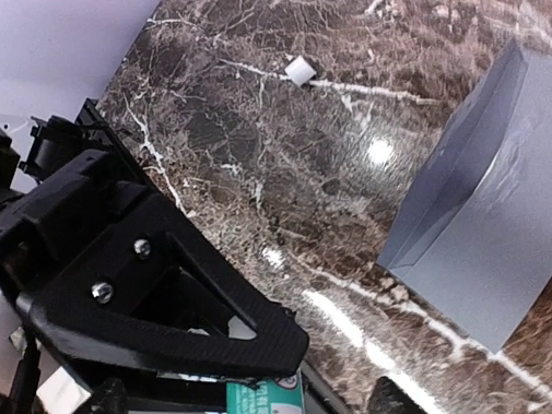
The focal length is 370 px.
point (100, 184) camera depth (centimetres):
12.9
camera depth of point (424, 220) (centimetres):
27.5
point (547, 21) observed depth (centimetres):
24.0
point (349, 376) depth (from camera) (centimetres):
28.1
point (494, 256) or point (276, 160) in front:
point (494, 256)
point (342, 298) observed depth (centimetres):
30.0
